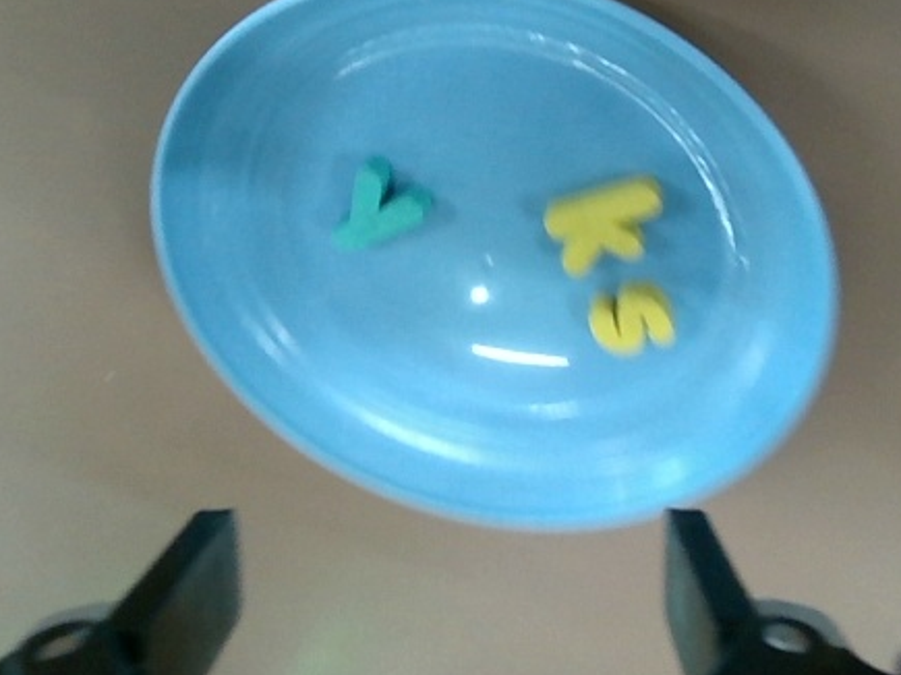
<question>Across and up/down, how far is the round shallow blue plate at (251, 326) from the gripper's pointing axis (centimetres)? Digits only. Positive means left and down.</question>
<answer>+7.5, -2.1</answer>
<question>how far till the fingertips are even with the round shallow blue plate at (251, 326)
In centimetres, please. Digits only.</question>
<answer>10.8</answer>
